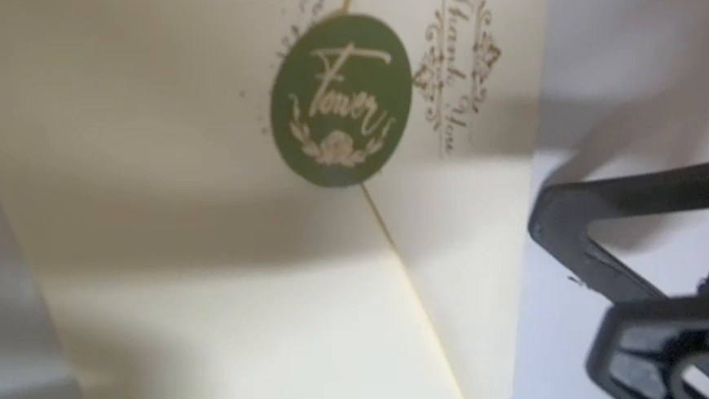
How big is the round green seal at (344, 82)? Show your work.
True span ≈ 3.1 cm
Edges: (321, 186), (360, 14)
Apparent span = √((360 - 321)² + (186 - 14)²) = 176 px
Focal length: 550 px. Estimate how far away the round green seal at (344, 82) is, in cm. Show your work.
Depth = focal length · true span / apparent span = 550 · 3.1 / 176 = 9.7 cm
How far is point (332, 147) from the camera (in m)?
0.105
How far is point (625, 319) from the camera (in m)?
0.109
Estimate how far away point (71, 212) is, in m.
0.084
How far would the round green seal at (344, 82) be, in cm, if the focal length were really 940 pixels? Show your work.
Depth = focal length · true span / apparent span = 940 · 3.1 / 176 = 16.6 cm
